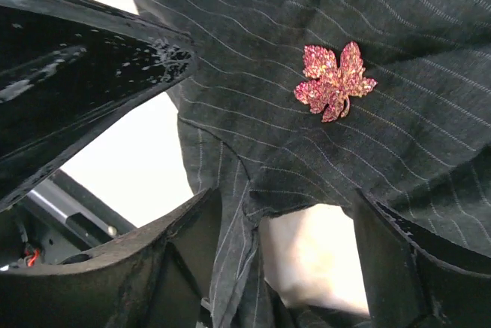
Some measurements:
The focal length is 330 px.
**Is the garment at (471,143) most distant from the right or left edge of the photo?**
Left.

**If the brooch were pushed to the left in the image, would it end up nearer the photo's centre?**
Yes.

